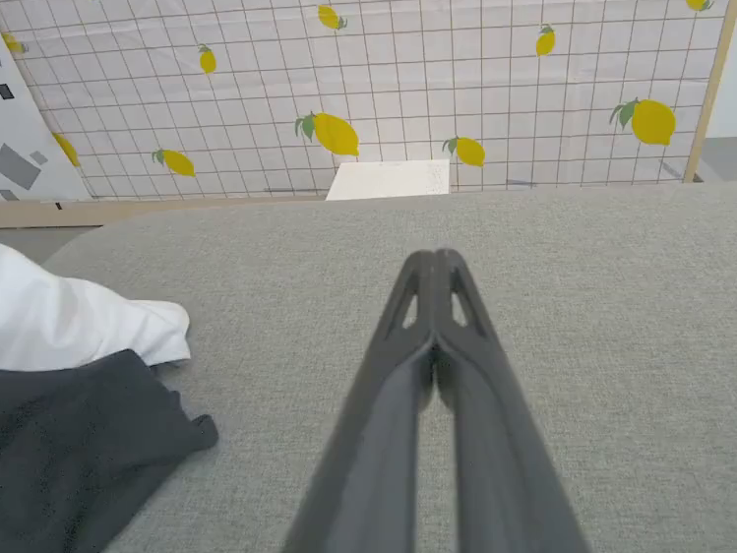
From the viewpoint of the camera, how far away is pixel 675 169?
0.879 metres

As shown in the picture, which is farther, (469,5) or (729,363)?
(469,5)

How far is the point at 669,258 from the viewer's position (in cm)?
31.7

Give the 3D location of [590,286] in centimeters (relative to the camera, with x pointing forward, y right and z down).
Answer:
(30.8, 14.6, 0.7)

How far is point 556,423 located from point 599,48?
0.757 m

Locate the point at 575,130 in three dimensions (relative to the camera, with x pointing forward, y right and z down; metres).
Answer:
(0.863, 0.388, -0.276)

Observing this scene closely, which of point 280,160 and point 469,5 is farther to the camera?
point 280,160

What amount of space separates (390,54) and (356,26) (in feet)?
0.242

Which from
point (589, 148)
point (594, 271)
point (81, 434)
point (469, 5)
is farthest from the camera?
point (589, 148)

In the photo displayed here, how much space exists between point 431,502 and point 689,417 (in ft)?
0.435

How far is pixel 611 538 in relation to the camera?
198 millimetres

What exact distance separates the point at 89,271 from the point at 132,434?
248mm

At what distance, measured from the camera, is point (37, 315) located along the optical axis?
248 mm

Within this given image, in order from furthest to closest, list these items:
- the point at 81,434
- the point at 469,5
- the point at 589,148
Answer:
the point at 589,148 → the point at 469,5 → the point at 81,434

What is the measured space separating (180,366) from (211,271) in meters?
0.099

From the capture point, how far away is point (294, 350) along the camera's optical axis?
30.8 centimetres

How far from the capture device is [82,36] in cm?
88.8

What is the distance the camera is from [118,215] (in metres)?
1.157

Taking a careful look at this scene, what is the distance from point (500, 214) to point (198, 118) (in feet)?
2.540

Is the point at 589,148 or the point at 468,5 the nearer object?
the point at 468,5

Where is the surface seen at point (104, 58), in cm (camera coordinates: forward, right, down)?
(91.1, -49.3, -40.9)

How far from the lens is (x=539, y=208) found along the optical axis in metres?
0.393

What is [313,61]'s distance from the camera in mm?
856
